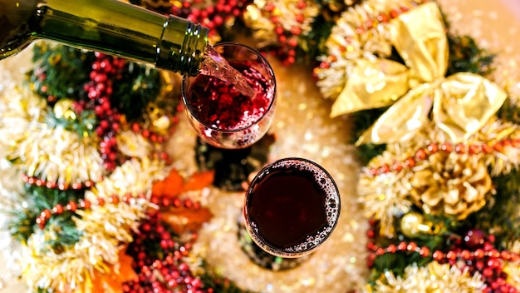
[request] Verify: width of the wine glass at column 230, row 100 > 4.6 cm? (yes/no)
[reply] yes
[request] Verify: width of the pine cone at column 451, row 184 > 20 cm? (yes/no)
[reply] no
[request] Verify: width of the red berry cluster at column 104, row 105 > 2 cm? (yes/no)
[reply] yes
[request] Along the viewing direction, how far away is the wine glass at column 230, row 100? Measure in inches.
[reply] Along the camera's viewing axis, the wine glass at column 230, row 100 is 28.7 in out.
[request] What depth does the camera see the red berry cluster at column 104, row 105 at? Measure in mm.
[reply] Along the camera's viewing axis, the red berry cluster at column 104, row 105 is 772 mm out.
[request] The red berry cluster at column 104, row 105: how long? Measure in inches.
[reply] Along its longest axis, the red berry cluster at column 104, row 105 measures 4.3 in.
